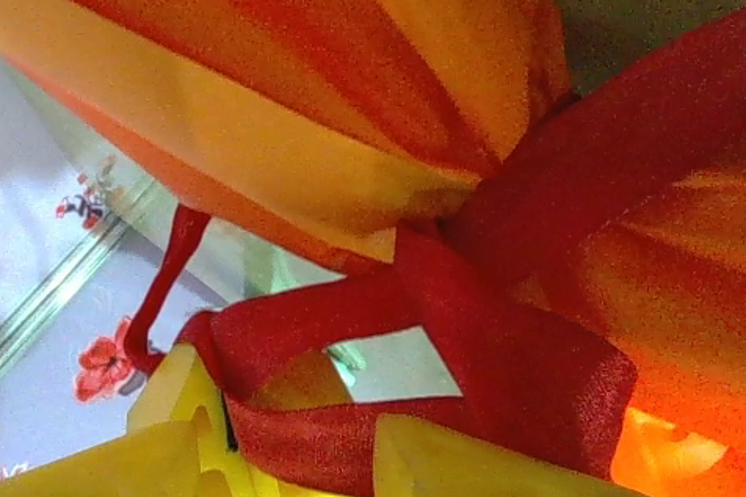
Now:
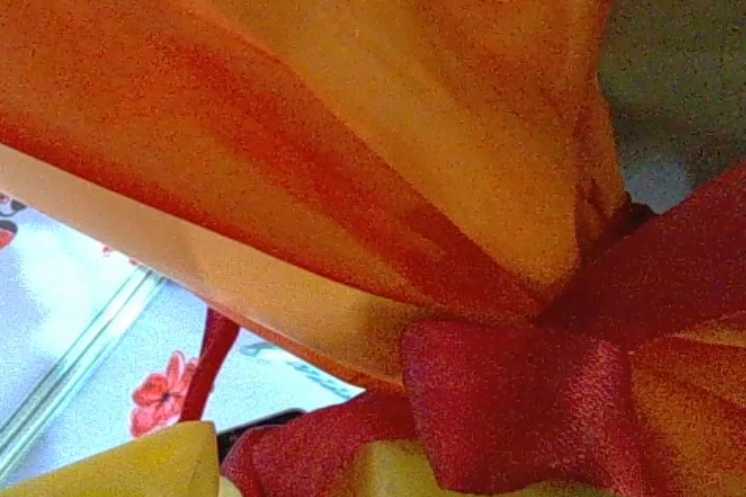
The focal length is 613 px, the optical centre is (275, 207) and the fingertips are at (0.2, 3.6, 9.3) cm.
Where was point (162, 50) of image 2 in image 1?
out of view
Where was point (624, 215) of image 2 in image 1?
[566, 99]
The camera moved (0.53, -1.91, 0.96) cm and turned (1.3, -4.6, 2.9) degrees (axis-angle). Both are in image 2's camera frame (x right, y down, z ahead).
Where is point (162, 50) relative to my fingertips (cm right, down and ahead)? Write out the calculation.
In image 1: out of view, so can't triangulate
Depth ≈ 7.9 cm
Right of the camera = (x - centre x) * depth / focal length = (162 - 275) * 7.9 / 613 = -1.5 cm
Down from the camera = (y - centre y) * depth / focal length = (50 - 207) * 7.9 / 613 = -2.0 cm
From the fingertips = (right, down, depth) - fingertips = (-1.5, -2.0, 7.9) - (0.2, 3.6, 9.3) = (-1.7, -5.6, -1.4) cm
Between the fingers? no
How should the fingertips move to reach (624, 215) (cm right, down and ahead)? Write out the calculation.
In image 1: (566, 99)
Lens distortion: small
Without the rotation = (566, 99) rotated by (-1.3, 4.6, -2.9) degrees = (622, 93)
Disparity in y = 93 - 215 = -122 px
Pixels from centre = 93 - 207 = -114 px
Depth = (focal length * move down - pixels from centre * move ahead) / disparity = (613 * (-1.91) - (-114) * 0.96) / (-122) = (-1170.83 - (-109.44)) / (-122) = -1061.39 / (-122) = 8.7 cm
Right of the camera = (x - centre x) * depth / focal length = (624 - 275) * 8.7 / 613 = 5.0 cm
Down from the camera = (y - centre y) * depth / focal length = (215 - 207) * 8.7 / 613 = 0.1 cm
From the fingertips = (right, down, depth) - fingertips = (5.0, 0.1, 8.7) - (0.2, 3.6, 9.3) = (4.8, -3.5, -0.6) cm
Between the fingers? no
